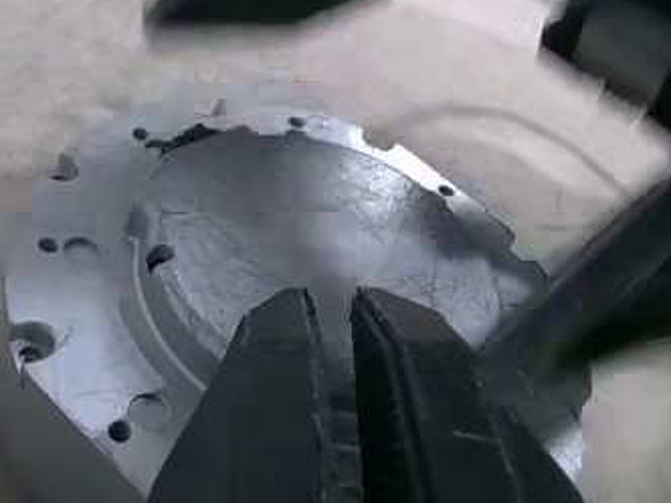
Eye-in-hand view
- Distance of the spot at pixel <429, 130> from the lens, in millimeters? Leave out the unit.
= 246
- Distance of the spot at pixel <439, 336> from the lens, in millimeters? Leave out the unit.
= 88
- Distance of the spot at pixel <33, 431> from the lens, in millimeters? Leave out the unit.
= 108
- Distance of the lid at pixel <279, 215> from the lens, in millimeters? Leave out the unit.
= 133
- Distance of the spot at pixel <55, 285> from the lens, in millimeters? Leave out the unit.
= 113
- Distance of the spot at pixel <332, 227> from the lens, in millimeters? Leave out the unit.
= 135
